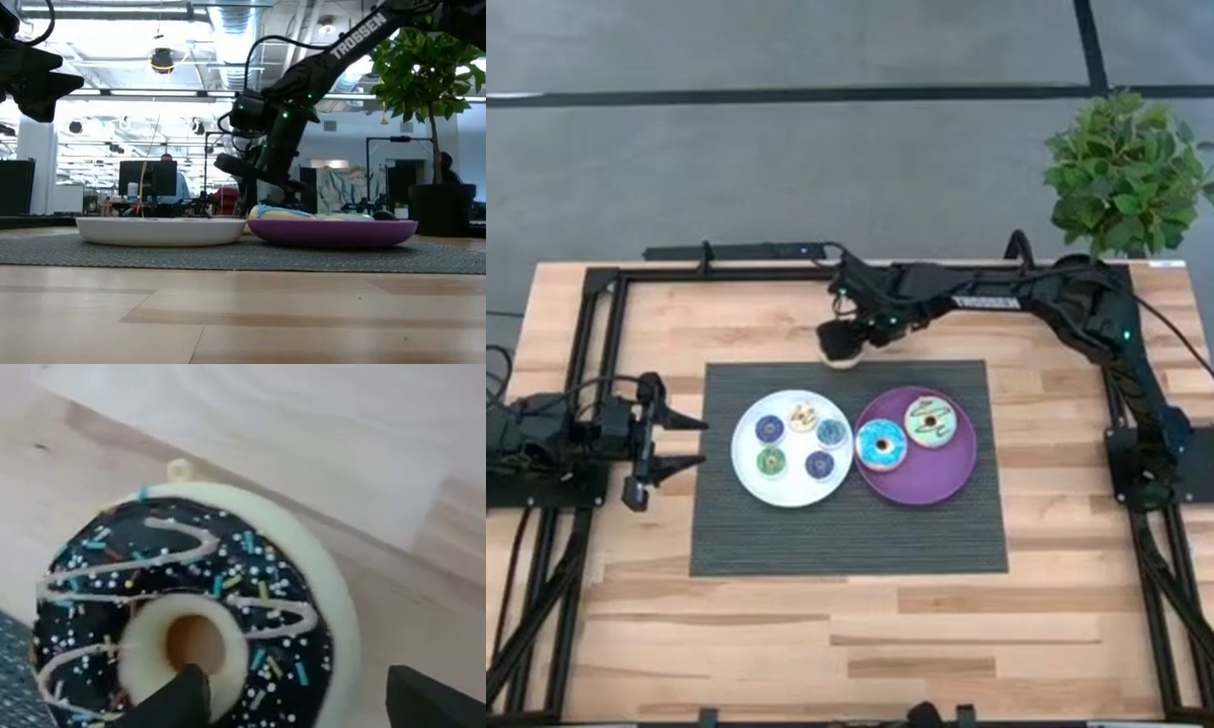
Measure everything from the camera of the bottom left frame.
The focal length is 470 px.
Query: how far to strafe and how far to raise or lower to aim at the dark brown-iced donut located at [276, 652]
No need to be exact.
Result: 1 cm left, 1 cm up
